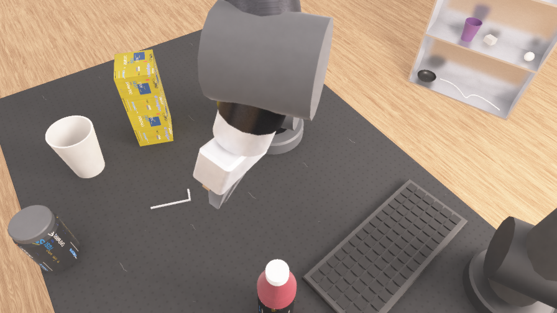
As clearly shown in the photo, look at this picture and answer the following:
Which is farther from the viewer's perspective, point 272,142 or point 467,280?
point 272,142

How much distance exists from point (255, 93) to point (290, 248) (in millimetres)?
387

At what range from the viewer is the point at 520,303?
57.9cm

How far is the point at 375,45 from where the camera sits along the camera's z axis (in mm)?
2457

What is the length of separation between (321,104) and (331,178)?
22.1 centimetres

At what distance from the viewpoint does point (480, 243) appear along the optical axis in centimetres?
69.0

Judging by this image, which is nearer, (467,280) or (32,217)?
(32,217)

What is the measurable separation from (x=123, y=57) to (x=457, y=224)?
2.270 ft

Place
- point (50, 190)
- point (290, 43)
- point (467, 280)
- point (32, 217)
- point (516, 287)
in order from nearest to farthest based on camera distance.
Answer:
point (290, 43), point (516, 287), point (32, 217), point (467, 280), point (50, 190)

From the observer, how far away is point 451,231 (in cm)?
68.9

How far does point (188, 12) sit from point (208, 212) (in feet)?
7.502

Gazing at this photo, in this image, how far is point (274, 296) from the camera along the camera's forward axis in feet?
1.638

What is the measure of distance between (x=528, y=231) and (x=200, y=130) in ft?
2.083

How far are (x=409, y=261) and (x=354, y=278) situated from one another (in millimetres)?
102

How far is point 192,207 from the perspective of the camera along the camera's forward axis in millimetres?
729

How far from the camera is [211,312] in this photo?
0.605 m

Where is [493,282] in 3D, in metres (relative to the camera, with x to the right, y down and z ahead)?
(0.334, 0.196, 0.598)

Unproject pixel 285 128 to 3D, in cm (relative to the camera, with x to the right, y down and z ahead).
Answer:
(1.5, -5.8, 80.8)

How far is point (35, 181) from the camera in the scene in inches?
29.92

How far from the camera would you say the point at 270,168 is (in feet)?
2.596

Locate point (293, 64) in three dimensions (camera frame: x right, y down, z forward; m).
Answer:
(0.013, -0.082, 0.342)

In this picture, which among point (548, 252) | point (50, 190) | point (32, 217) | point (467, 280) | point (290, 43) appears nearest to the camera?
point (290, 43)

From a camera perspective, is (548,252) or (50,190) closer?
(548,252)
